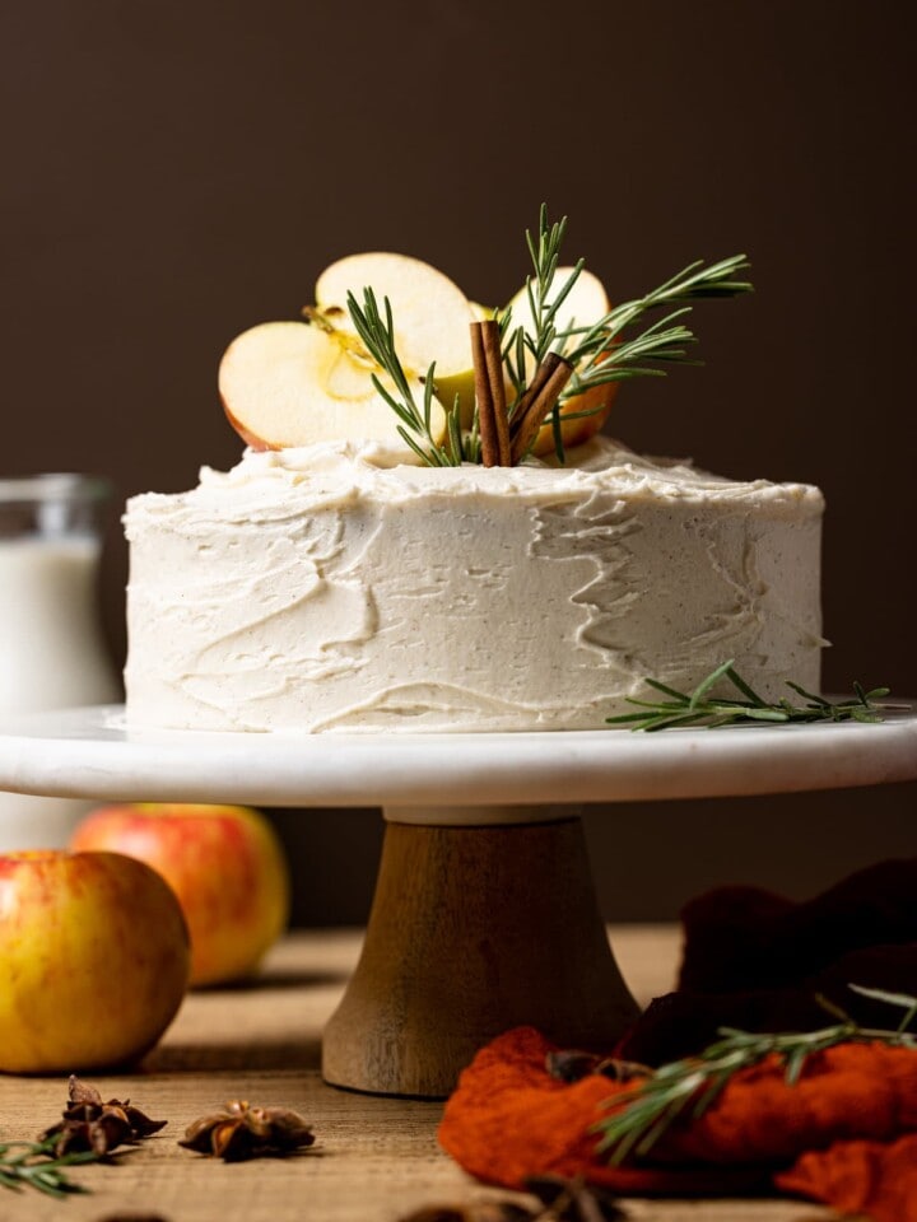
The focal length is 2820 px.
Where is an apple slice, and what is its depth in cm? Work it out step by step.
Pixel: (308, 391)
Opposite edges: (219, 368), (443, 427)
Size in pixels = sqrt((443 - 219)^2 + (427 - 368)^2) = 232 px
Real size: about 7.0 cm
Depth = focal length * real size / size in pixels = 2820 * 7.0 / 232 = 85.1 cm
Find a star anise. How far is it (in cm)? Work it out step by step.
Pixel: (247, 1132)
Opposite edges: (178, 1142), (311, 1129)
Size in pixels = sqrt((311 - 178)^2 + (1142 - 1129)^2) = 134 px
Real size: about 3.5 cm
Depth = focal length * real size / size in pixels = 2820 * 3.5 / 134 = 73.7 cm
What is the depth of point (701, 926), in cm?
91.6
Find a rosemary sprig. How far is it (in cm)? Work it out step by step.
Pixel: (748, 705)
Opposite edges: (605, 718), (903, 705)
Size in pixels = sqrt((903 - 605)^2 + (718 - 705)^2) = 298 px
Real size: about 8.4 cm
Depth = focal length * real size / size in pixels = 2820 * 8.4 / 298 = 79.5 cm
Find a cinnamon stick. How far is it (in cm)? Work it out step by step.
Pixel: (490, 393)
Opposite edges: (484, 321), (497, 466)
Size in pixels = sqrt((497 - 484)^2 + (466 - 321)^2) = 146 px
Real size: about 4.2 cm
Depth = focal length * real size / size in pixels = 2820 * 4.2 / 146 = 81.1 cm
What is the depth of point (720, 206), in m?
1.200
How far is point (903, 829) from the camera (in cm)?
123.1
